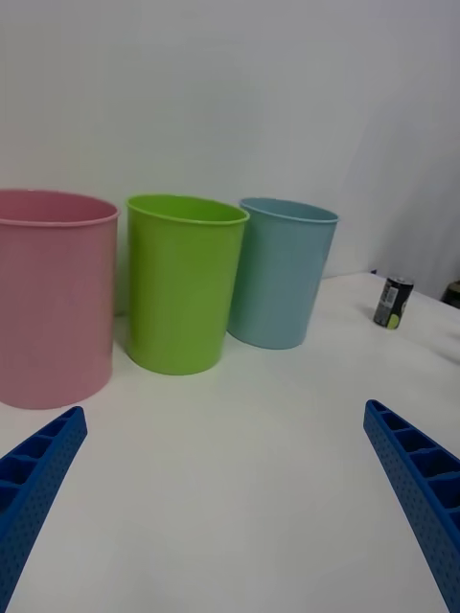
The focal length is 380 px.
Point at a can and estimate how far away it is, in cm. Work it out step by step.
Position in the image: (395, 294)
Edges: (383, 326), (402, 277)
Size in the image = √((402 − 383)² + (326 − 277)²) = 53 px
Physical size ≈ 10.1 cm
Depth = focal length × physical size / size in the image = 380 × 10.1 / 53 = 72.4 cm
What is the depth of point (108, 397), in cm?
45.0
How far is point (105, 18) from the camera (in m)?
0.440
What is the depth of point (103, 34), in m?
0.447
